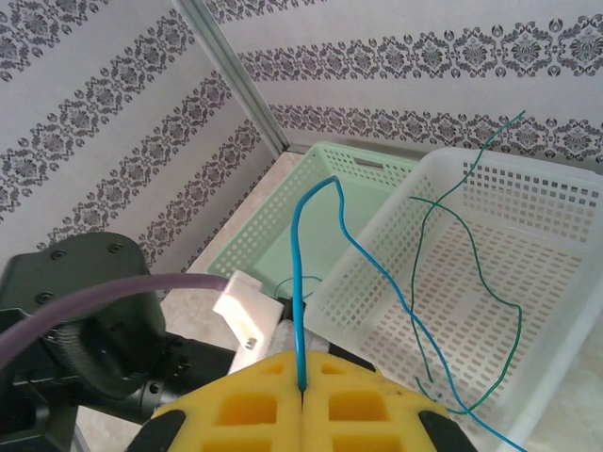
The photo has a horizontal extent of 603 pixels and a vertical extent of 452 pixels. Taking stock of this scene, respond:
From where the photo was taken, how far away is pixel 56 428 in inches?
8.04

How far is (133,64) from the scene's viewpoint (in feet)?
2.21

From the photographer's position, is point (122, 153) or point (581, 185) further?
point (122, 153)

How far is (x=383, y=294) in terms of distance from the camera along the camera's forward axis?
0.54m

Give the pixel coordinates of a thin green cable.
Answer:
(519, 328)

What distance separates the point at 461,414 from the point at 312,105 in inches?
23.88

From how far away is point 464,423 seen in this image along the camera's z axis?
1.343ft

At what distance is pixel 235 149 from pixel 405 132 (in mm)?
406

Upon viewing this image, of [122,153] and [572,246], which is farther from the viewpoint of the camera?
[122,153]

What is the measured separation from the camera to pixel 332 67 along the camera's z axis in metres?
0.65

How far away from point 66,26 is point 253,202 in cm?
45.3

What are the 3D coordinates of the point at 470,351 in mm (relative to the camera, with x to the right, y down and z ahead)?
(206, 148, 448)

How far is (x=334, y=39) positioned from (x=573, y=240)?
45.0cm

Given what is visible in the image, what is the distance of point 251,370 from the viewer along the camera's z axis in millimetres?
79

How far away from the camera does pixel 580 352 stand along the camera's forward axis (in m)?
0.40

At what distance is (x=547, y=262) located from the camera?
470 millimetres

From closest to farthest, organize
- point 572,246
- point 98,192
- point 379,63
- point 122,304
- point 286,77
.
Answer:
point 122,304 < point 572,246 < point 379,63 < point 98,192 < point 286,77

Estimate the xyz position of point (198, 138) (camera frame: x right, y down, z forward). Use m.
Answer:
(-0.225, -0.199, 0.806)
